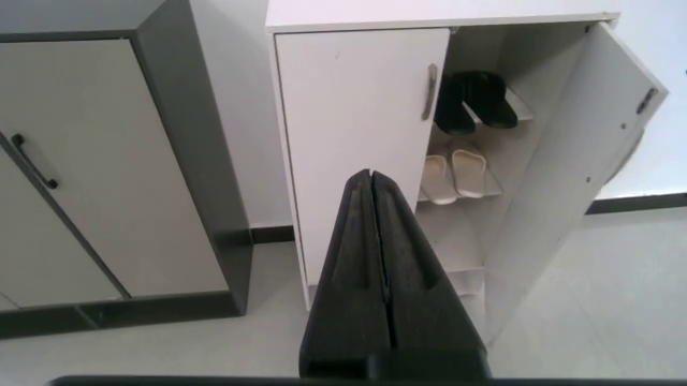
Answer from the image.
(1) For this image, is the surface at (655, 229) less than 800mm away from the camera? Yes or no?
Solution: No.
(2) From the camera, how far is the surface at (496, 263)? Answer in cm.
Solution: 85.3
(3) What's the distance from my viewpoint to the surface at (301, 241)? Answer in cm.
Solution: 75.5
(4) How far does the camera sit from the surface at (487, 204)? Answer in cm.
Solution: 88.3
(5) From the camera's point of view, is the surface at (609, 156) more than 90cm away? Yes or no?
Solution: No.
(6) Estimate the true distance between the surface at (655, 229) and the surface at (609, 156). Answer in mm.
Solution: 976
